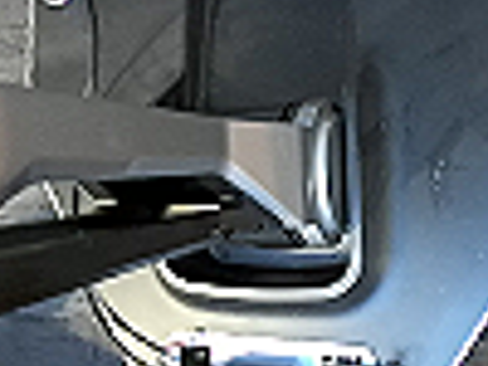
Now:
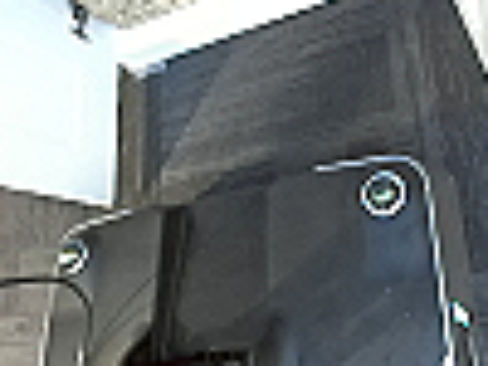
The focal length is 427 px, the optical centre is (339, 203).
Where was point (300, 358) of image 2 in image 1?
[409, 105]
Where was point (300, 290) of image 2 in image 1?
[409, 15]
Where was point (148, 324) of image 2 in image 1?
[179, 72]
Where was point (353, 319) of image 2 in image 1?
out of view
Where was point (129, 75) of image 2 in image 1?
out of view
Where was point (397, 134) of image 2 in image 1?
out of view
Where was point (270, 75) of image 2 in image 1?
out of view
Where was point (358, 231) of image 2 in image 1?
out of view
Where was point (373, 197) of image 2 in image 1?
out of view
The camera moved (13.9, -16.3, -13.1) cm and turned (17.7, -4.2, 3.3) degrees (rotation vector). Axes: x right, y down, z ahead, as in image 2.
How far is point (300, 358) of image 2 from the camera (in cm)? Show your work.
Same point in image 1: (409, 105)
Lens distortion: small
Corrected for the turn = (409, 105) rotated by (-17.7, 4.2, -3.3) degrees = (438, 233)
Shift in x = 438 - 300 = 138 px
Pixels from centre = 438 - 339 = 99 px
Depth = (focal length * move right - pixels from centre * move ahead) / shift = (427 * 13.9 - 99 * (-13.1)) / 138 = (5935.3 - (-1296.9)) / 138 = 7232.2 / 138 = 52.4 cm
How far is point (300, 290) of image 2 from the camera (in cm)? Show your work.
Same point in image 1: (409, 15)
Lens distortion: small
Corrected for the turn = (409, 15) rotated by (-17.7, 4.2, -3.3) degrees = (428, 152)
Shift in y = 152 - 290 = -138 px
Pixels from centre = 152 - 203 = -51 px
Depth = (focal length * move down - pixels from centre * move ahead) / shift = (427 * (-16.3) - (-51) * (-13.1)) / (-138) = (-6960.1 - 668.1) / (-138) = -7628.2 / (-138) = 55.3 cm
